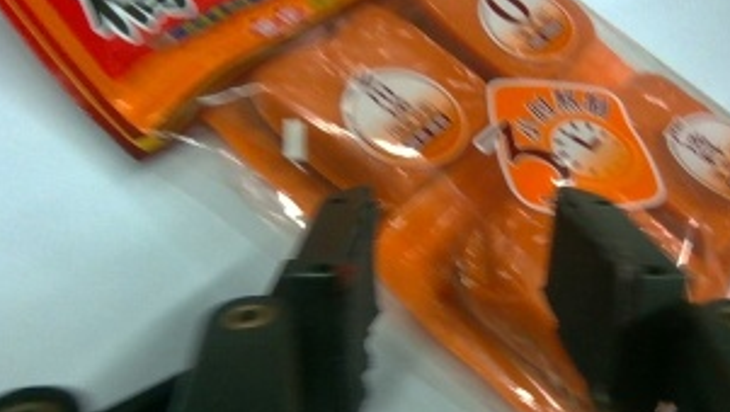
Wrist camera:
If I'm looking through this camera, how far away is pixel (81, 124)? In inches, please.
Approximately 6.0 inches.
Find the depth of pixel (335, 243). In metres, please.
Approximately 0.085 metres.
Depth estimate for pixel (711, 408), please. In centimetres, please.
Approximately 5.8 centimetres.
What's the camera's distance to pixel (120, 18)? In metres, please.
Approximately 0.160 metres.
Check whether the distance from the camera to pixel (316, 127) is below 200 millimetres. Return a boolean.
True
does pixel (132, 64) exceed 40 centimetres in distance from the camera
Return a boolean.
False
